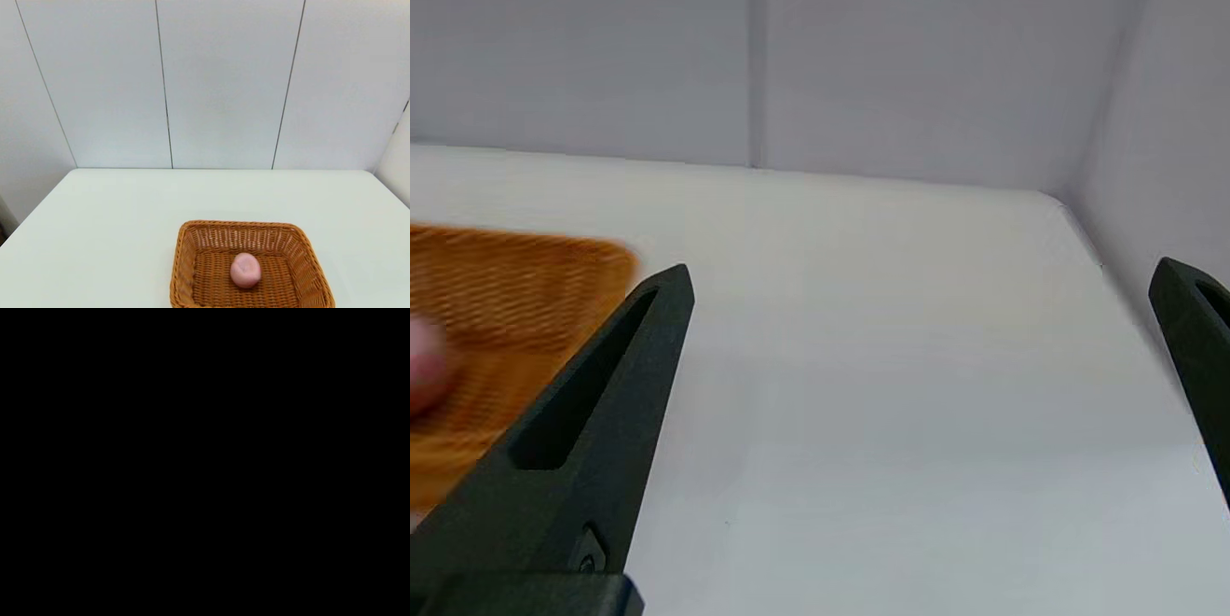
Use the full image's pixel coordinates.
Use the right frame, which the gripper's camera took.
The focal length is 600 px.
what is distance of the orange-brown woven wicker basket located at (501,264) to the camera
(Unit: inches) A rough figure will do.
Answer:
~15 in.
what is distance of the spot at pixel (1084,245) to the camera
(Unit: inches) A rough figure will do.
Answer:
~23 in.
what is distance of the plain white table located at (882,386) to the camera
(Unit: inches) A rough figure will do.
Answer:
~16 in.
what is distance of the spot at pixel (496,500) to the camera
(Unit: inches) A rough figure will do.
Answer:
~3 in.
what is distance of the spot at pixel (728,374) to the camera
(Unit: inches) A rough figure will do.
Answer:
~16 in.
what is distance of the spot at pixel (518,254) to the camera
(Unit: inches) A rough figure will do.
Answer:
~15 in.
